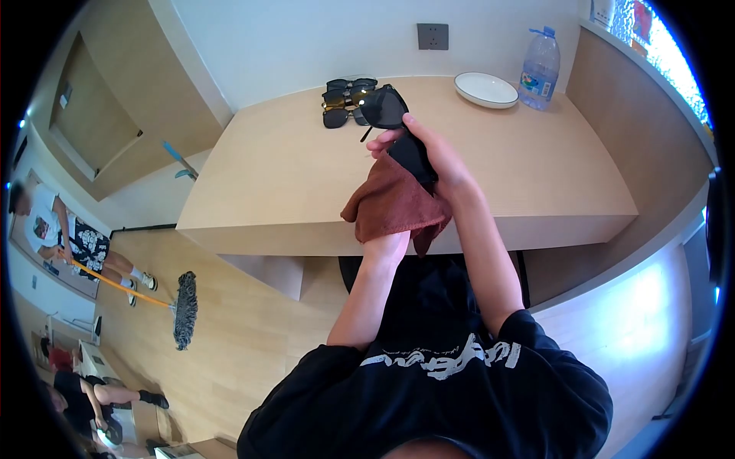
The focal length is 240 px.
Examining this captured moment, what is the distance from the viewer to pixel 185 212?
462mm

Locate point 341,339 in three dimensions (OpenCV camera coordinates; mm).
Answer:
(-40, 183, 355)

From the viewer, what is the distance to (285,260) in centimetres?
100.2

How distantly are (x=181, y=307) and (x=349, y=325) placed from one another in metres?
1.418

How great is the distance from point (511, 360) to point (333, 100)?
0.631 m

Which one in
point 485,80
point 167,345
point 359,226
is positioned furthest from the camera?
point 167,345

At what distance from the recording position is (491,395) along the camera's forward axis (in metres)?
0.164

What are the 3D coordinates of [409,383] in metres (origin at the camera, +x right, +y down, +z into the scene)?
(0.048, 0.171, 0.214)

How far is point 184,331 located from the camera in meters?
1.042

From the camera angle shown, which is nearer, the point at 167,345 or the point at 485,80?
the point at 485,80

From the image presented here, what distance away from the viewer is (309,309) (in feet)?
3.568

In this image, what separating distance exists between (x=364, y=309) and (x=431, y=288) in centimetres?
20.7

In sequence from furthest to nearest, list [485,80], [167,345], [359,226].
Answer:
1. [167,345]
2. [485,80]
3. [359,226]

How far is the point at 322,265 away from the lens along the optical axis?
1.170 m

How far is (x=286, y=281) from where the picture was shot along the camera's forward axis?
1027 millimetres

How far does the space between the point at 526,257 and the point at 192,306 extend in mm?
1878

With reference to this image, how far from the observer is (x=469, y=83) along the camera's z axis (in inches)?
18.13

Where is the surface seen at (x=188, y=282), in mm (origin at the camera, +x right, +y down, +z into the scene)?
(-1135, 350, 1162)

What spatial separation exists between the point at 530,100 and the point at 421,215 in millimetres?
530

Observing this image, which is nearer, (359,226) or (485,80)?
(359,226)

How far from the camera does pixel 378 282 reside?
30.1 centimetres

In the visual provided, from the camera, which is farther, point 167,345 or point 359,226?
point 167,345

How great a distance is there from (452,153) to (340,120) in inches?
13.02
